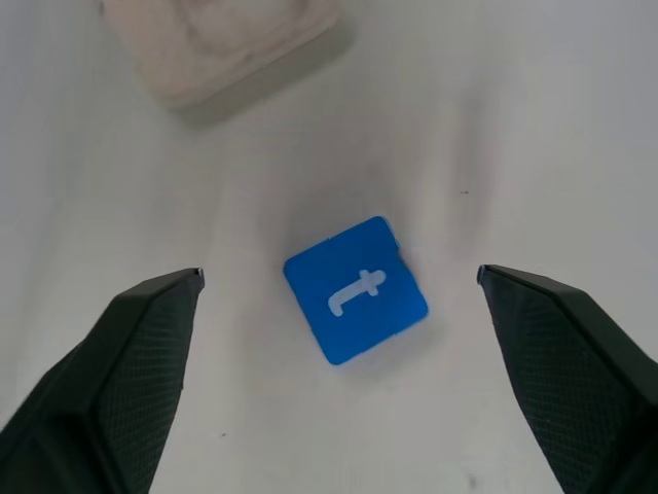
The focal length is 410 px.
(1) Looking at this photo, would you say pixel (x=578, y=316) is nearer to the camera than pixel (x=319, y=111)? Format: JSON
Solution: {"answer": true}
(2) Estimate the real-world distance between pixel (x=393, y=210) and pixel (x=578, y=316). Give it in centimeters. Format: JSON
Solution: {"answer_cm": 7.4}
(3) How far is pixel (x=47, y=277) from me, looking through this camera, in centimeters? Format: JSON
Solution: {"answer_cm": 12.8}
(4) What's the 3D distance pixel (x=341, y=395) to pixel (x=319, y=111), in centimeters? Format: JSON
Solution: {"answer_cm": 9.3}
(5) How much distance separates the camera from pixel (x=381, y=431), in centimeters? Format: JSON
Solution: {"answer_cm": 12.6}
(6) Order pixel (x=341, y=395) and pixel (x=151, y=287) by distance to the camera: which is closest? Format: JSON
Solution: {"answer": "pixel (x=151, y=287)"}
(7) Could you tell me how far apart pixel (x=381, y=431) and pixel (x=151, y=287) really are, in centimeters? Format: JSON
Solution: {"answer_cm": 8.5}
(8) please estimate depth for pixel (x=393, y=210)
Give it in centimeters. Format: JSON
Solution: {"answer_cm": 13.6}
